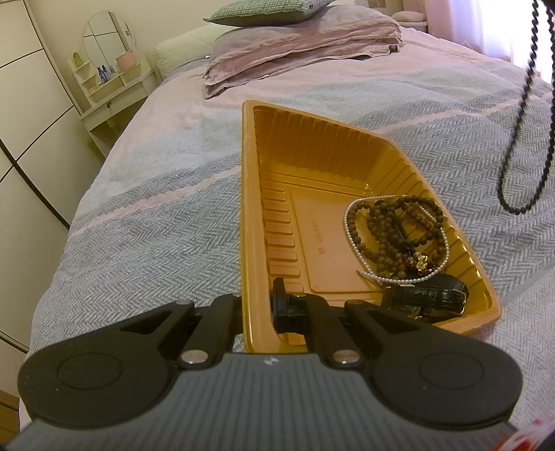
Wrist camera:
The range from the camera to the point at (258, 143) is 280 millimeters.
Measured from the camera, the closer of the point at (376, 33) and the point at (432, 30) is the point at (376, 33).
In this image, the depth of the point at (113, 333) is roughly 59 millimeters.
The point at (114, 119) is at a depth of 1563 millimeters.
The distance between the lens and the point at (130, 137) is 737 millimeters.
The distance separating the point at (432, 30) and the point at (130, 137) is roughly 2033 millimeters.
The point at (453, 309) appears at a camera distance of 156 millimeters.
